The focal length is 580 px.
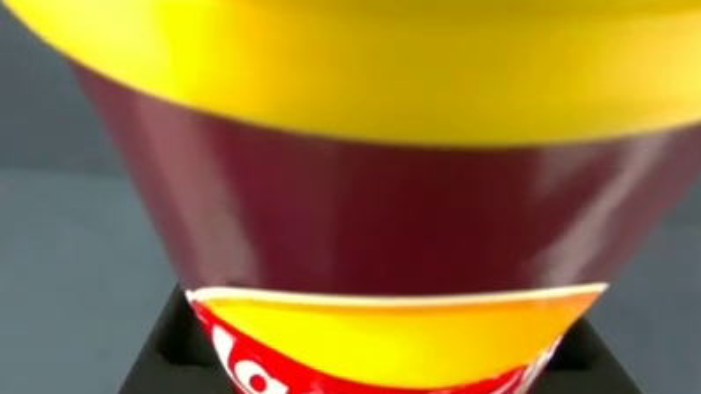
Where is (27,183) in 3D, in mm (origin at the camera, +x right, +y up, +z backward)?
(-154, 6, -267)

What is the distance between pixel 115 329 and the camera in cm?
22.5

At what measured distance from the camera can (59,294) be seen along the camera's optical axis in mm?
233

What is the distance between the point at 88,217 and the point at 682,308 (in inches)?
9.99

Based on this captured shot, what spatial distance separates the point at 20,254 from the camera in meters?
0.244

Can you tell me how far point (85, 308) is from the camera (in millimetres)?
230

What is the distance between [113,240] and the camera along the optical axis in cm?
25.0

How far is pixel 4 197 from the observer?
0.859 ft

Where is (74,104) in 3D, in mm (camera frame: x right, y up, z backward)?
(-146, 49, -298)

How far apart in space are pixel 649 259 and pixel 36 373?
9.91 inches

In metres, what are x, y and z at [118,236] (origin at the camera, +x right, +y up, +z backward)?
(-0.103, -0.018, -0.251)

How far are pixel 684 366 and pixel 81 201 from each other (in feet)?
0.852

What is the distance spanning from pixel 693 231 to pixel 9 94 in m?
0.341

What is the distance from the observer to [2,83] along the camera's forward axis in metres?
0.306

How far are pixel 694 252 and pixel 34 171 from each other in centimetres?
30.1

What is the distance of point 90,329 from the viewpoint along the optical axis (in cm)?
22.5

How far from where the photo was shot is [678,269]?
249 mm
